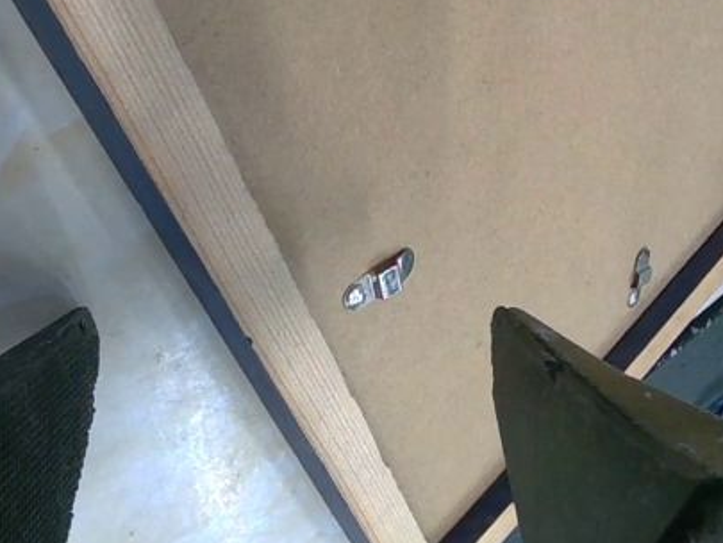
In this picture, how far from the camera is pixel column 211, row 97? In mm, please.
roughly 144 mm
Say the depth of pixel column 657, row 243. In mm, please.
roughly 304 mm
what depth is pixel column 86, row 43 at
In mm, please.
roughly 116 mm
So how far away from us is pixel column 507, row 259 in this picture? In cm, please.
roughly 23.7 cm
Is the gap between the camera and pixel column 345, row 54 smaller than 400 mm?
yes
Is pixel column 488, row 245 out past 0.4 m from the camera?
no
